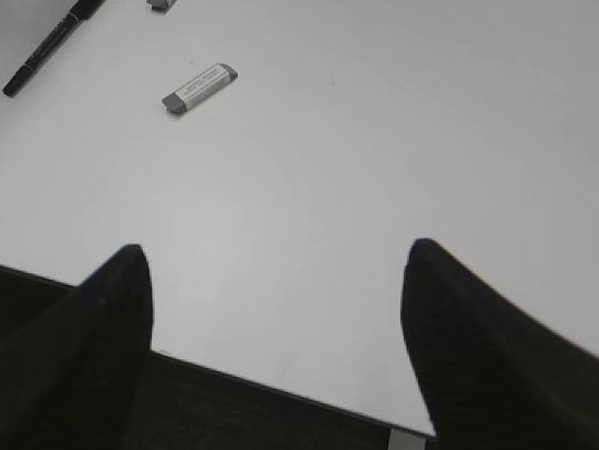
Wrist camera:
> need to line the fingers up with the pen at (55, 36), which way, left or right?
Confirmed: left.
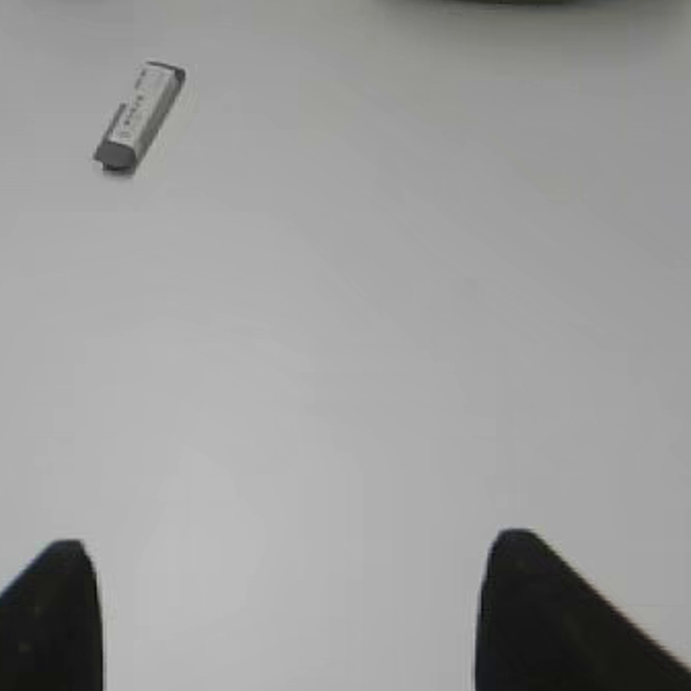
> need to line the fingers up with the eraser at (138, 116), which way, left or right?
Confirmed: left.
